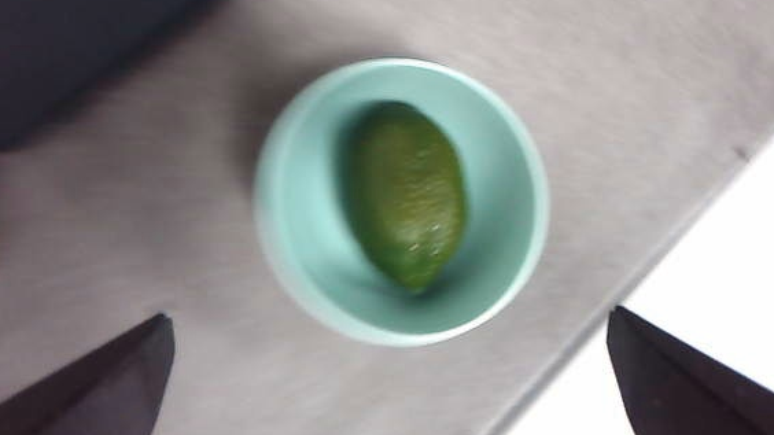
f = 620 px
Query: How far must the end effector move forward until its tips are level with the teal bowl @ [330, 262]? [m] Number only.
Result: 0.16
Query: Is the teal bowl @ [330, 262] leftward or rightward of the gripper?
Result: left
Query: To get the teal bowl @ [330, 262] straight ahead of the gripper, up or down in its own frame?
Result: down
